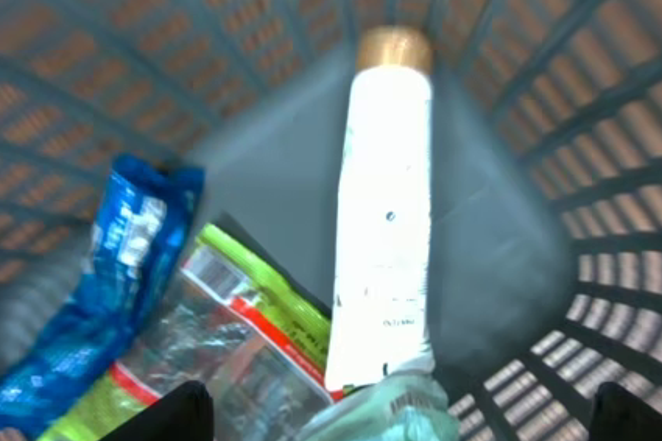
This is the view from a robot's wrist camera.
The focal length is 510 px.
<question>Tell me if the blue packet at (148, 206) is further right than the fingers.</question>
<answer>no</answer>
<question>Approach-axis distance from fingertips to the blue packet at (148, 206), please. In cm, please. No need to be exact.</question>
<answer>21 cm</answer>
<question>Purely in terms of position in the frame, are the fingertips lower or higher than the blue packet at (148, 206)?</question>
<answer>lower</answer>
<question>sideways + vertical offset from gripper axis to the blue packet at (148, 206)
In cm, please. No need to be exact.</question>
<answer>left 15 cm, down 5 cm</answer>
